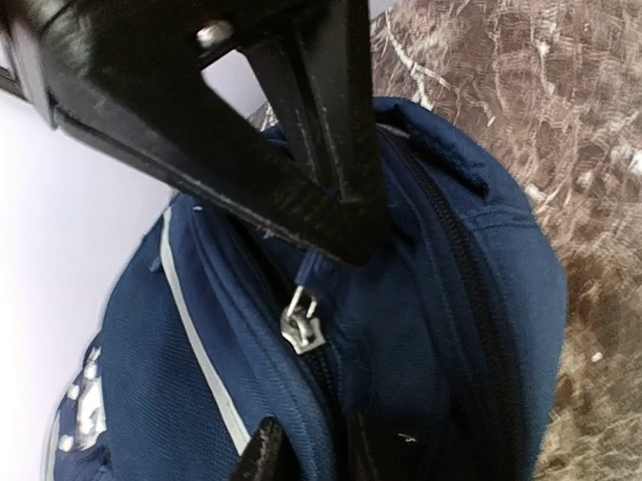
Along the viewing direction, how far away is the silver slider at (301, 329), in millimetres?
89
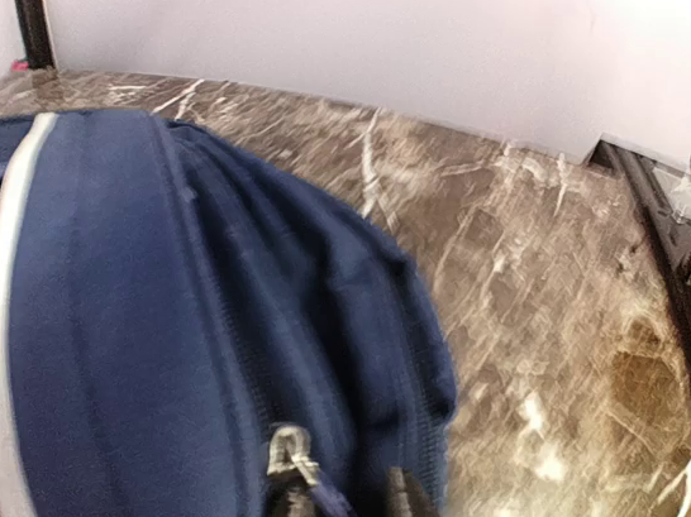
Along the viewing direction, how far away is the metal zip slider at (286, 451), in millimetres?
96
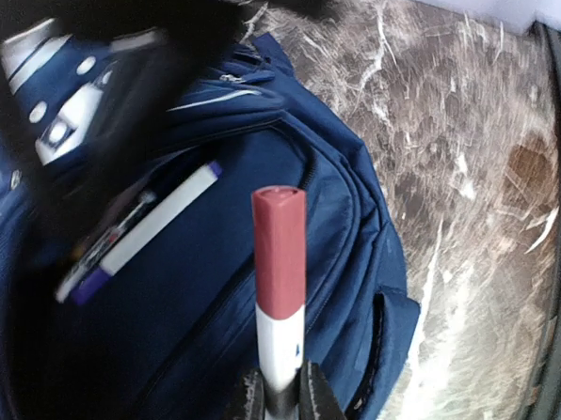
Along the viewing direction, how far away is the red-capped marker at (280, 262), in millimetres?
71
